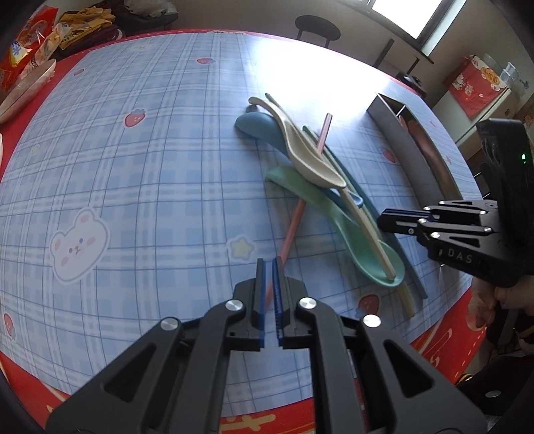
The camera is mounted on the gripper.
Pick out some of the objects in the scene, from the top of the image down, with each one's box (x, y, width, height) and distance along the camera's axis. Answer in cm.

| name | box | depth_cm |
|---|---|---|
| beige plastic spoon | [265, 93, 131, 188] | 14.9 |
| beige plastic spoon | [265, 93, 69, 76] | 17.3 |
| beige plastic spoon | [249, 97, 97, 92] | 16.2 |
| blue plastic spoon | [235, 112, 128, 103] | 18.0 |
| pink chopstick | [265, 113, 67, 197] | 16.2 |
| green plastic spoon | [266, 166, 139, 122] | 15.4 |

